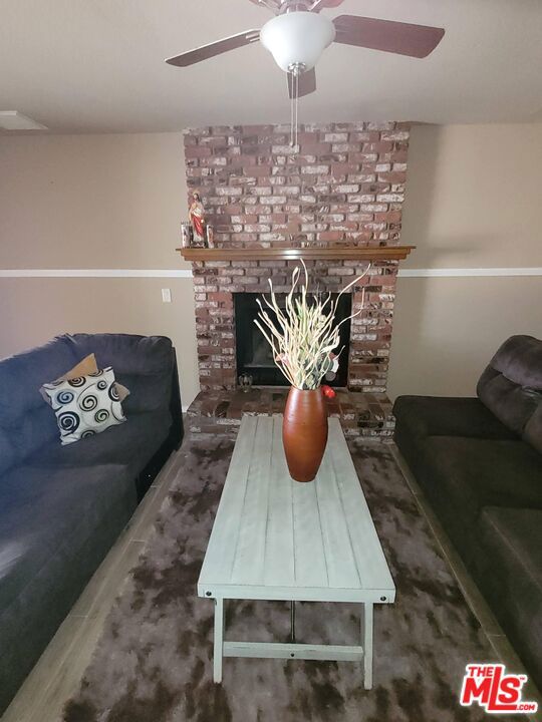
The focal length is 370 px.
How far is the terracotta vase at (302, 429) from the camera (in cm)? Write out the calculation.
Edges: (304, 390), (304, 483)
Real size ≈ 38.8 cm
Size in the image = 483 - 390 = 93 px
Distance = focal length · real size / size in the image = 370 · 38.8 / 93 = 154.4 cm
